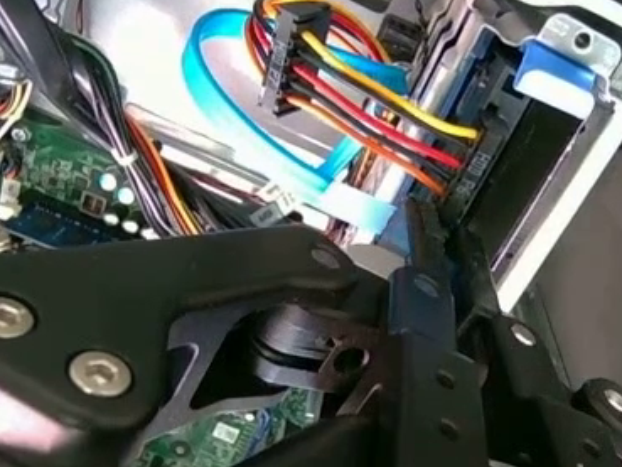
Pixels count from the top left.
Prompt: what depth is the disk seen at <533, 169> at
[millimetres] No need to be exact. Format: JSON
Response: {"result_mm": 152}

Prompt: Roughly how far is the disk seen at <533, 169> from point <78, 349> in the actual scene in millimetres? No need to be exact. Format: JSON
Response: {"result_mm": 112}

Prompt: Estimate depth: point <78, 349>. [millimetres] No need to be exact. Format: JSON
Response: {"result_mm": 75}

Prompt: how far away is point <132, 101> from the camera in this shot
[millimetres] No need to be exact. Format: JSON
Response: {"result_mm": 318}

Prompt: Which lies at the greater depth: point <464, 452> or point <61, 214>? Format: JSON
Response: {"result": "point <61, 214>"}

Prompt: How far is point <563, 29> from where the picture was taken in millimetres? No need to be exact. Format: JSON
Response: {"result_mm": 132}

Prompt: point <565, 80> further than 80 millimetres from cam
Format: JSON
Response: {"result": true}

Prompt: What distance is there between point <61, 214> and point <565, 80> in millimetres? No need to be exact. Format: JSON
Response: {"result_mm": 253}

